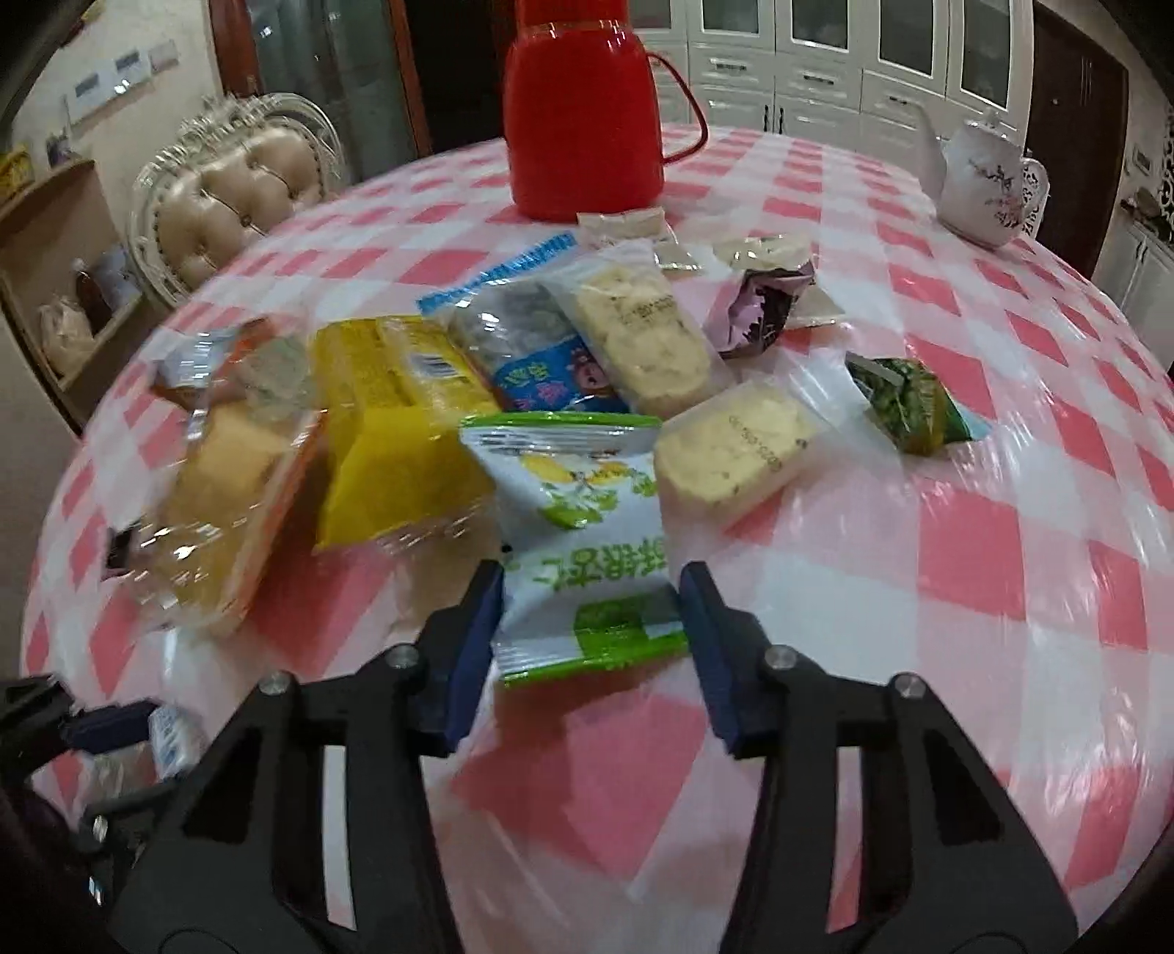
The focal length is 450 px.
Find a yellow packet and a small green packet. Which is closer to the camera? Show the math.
Yellow packet: pixel (397, 389), depth ≈ 12.9 cm
Small green packet: pixel (588, 591), depth ≈ 10.9 cm
Depths: 10.9 < 12.9
Closer to the camera: small green packet
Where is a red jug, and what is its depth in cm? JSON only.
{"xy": [580, 91], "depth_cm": 25.1}
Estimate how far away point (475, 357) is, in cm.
16.3
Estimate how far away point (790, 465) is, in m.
0.14
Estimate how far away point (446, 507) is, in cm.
12.4
